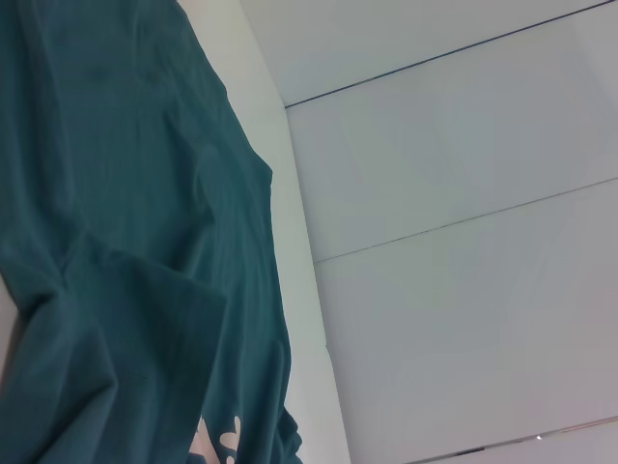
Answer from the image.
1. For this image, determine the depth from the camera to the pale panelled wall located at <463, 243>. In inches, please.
Roughly 41.4 inches from the viewpoint.
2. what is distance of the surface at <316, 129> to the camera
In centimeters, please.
Roughly 125.7 centimeters.
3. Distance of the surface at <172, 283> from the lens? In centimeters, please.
30.8 centimeters.
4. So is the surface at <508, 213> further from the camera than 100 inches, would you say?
no
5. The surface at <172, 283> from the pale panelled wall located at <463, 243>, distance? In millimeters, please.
Close to 825 millimeters.
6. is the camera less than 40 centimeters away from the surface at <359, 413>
no
